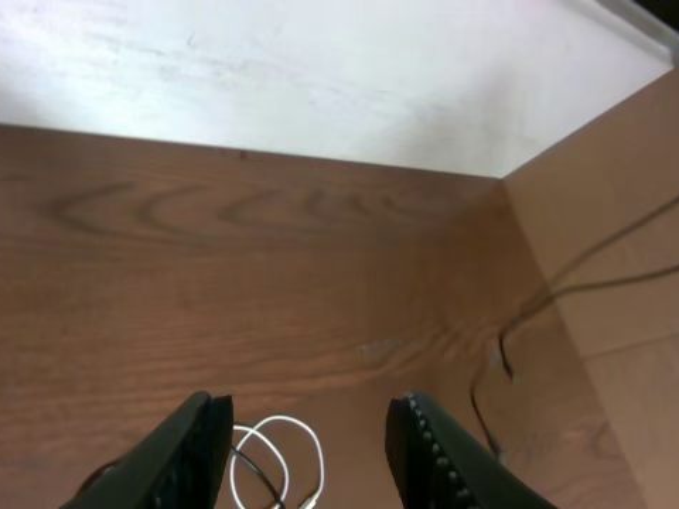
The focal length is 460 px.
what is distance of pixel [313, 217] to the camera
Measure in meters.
About 0.674 m.
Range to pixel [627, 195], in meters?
About 0.869 m.
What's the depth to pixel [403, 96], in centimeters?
About 65.8 cm.
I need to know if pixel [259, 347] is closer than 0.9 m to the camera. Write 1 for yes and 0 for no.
1
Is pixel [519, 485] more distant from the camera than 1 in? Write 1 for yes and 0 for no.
1
